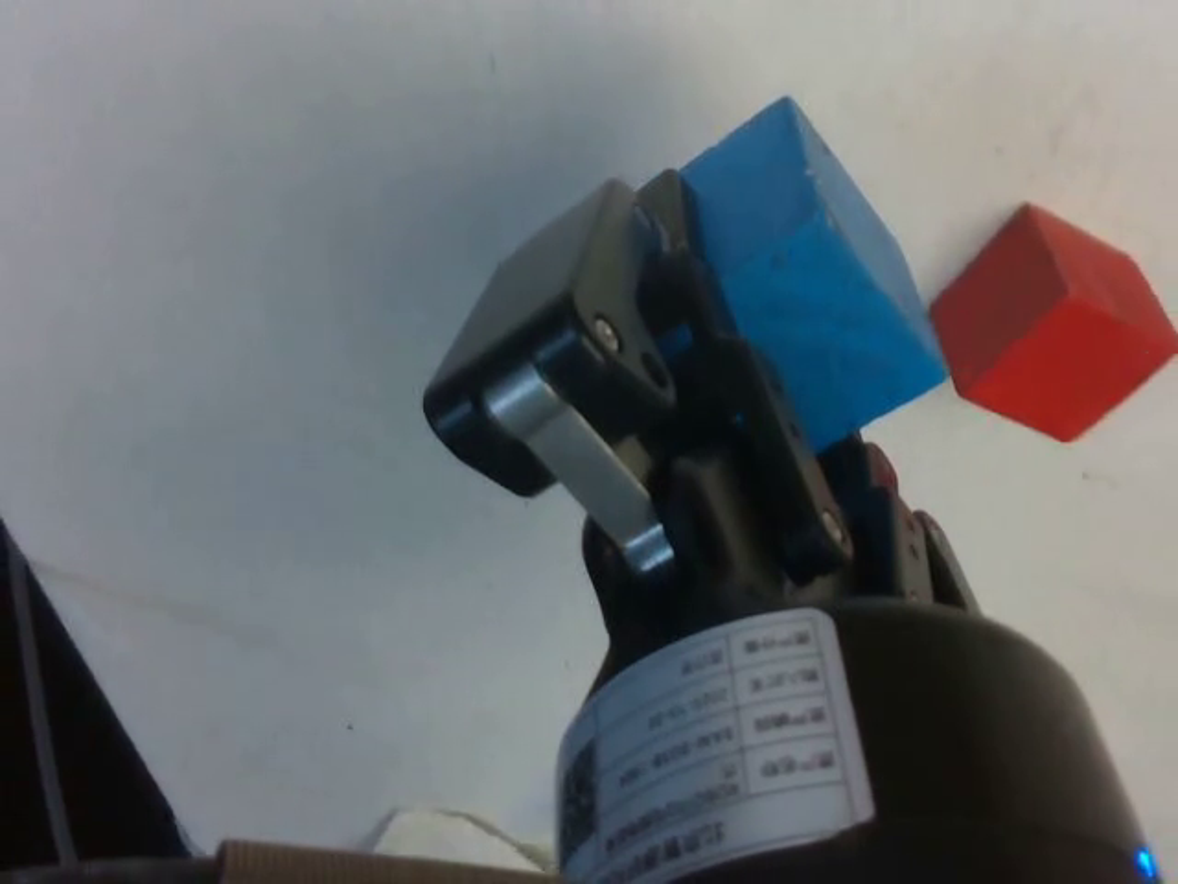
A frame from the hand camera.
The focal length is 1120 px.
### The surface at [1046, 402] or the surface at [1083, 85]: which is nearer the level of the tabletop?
The surface at [1083, 85].

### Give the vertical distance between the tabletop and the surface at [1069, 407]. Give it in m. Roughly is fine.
0.05 meters.

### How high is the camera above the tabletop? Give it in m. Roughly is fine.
0.33 meters.

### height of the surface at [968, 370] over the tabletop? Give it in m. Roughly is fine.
0.04 meters.

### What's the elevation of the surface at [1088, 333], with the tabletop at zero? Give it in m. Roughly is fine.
0.05 meters.

